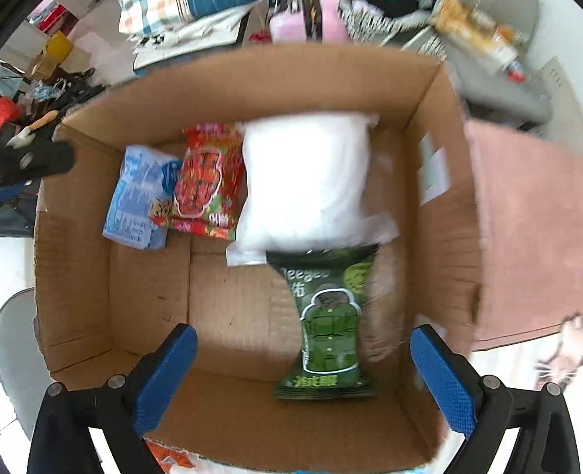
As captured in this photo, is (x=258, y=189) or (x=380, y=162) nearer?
(x=258, y=189)

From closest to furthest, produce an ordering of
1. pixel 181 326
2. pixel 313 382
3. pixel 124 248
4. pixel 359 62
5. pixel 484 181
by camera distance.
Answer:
1. pixel 181 326
2. pixel 359 62
3. pixel 313 382
4. pixel 484 181
5. pixel 124 248

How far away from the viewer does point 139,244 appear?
7.61 inches

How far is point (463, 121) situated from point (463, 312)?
10.0cm

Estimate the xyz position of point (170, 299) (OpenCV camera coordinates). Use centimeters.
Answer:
(-11.4, 5.8, 21.9)

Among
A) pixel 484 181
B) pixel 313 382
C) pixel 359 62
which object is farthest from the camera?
pixel 484 181

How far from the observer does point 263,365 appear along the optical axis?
199mm

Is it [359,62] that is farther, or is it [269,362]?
[269,362]

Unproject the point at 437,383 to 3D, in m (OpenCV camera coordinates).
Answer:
(0.052, 0.052, 0.070)

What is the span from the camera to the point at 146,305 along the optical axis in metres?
0.222

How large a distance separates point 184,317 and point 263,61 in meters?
0.215

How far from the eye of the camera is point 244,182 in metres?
0.198

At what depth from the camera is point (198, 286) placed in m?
0.216

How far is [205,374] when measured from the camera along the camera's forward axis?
0.664 feet

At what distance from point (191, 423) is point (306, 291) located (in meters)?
0.123

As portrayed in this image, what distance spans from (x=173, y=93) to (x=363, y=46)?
0.135 meters

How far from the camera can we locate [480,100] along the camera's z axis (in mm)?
475

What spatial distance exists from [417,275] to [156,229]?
8.55 inches

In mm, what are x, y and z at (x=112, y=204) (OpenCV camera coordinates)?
(-166, -32, 196)

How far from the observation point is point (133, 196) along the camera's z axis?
19.3 centimetres

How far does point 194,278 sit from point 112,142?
176 millimetres

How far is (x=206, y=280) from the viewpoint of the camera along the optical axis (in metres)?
0.216

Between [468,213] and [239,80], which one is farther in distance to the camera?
[239,80]
